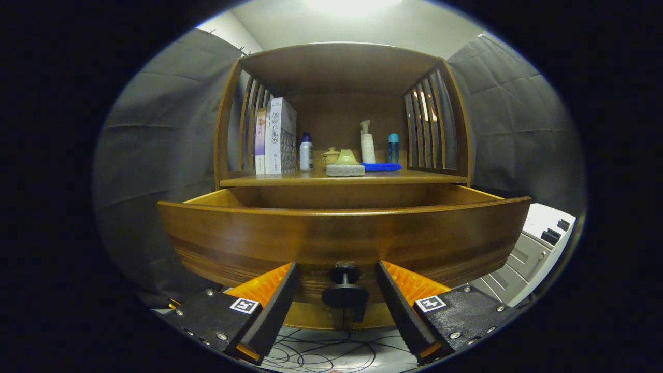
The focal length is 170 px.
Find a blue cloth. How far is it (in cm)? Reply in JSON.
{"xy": [374, 167], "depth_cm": 46.1}
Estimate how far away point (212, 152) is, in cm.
72.6
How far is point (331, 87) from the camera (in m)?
0.515
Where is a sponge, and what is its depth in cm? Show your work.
Location: (337, 170)
Edges: (326, 170), (364, 170)
Apparent size = 364 - 326 = 38 px
Physical size ≈ 7.1 cm
Depth = focal length · physical size / apparent size = 170 · 7.1 / 38 = 31.8 cm
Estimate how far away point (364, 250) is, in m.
0.141
